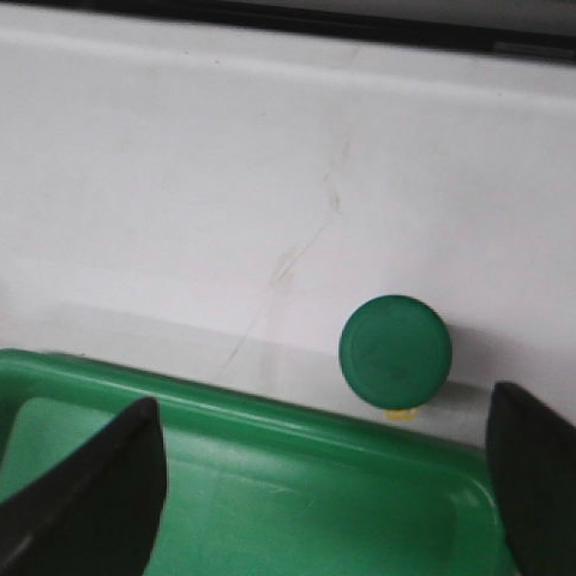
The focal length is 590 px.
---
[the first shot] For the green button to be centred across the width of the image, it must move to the left.
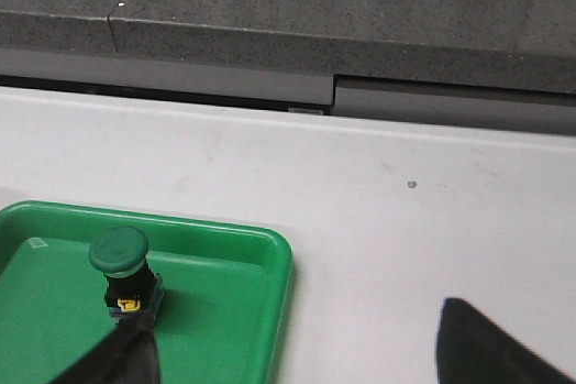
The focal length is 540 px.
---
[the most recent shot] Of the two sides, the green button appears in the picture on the left.
